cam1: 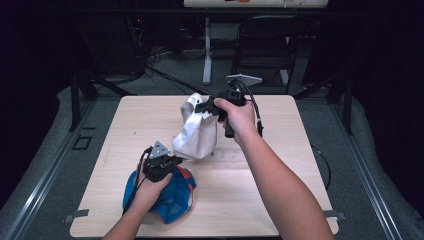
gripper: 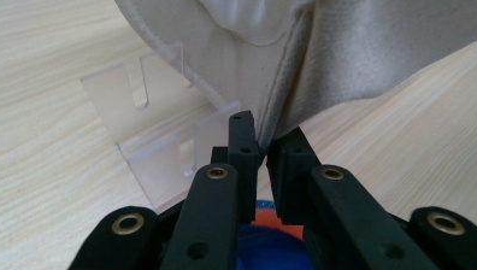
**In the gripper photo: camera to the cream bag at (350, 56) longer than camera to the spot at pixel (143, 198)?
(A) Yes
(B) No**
(B) No

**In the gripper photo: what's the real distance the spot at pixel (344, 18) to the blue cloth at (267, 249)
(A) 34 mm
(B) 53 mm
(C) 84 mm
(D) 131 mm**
(D) 131 mm

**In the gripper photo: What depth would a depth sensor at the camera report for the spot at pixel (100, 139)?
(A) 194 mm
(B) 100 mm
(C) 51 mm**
(A) 194 mm

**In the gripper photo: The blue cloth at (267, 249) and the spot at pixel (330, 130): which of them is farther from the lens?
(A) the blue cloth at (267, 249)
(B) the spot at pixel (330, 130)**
(B) the spot at pixel (330, 130)

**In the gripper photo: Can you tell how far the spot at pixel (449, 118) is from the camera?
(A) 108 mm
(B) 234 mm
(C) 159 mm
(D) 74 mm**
(B) 234 mm

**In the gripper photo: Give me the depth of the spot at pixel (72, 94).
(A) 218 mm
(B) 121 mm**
(A) 218 mm

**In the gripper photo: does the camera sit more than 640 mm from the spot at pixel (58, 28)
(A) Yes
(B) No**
(B) No

